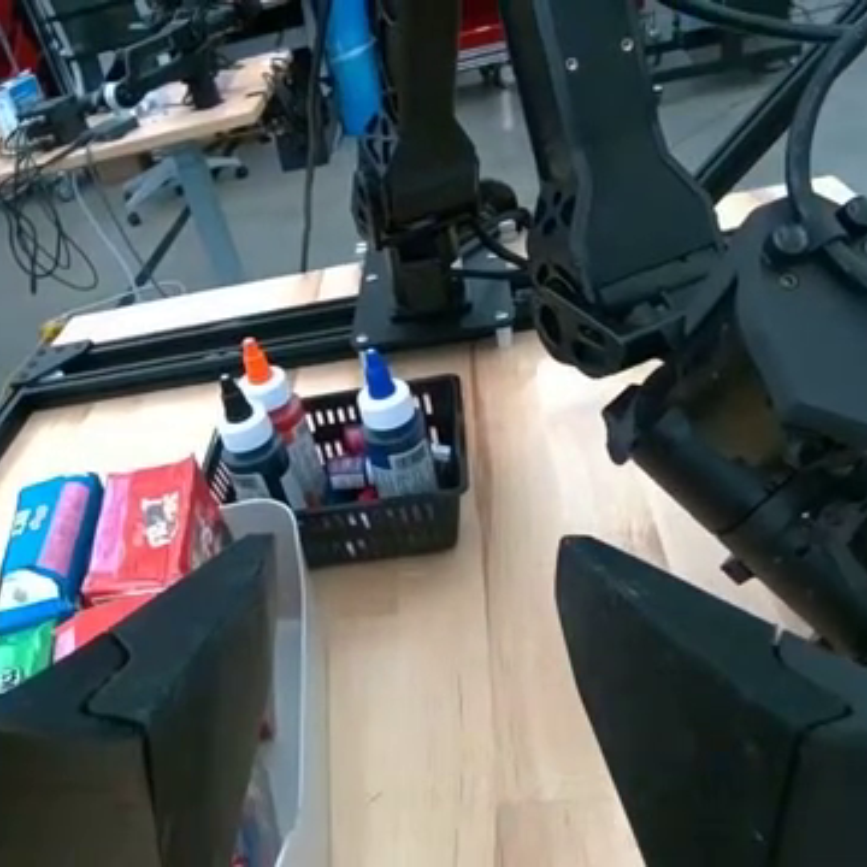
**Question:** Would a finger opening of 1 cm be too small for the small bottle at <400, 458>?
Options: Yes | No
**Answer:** Yes

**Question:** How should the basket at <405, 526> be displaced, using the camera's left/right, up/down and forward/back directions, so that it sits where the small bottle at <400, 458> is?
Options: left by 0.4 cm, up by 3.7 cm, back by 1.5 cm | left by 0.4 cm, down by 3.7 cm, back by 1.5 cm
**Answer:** left by 0.4 cm, up by 3.7 cm, back by 1.5 cm

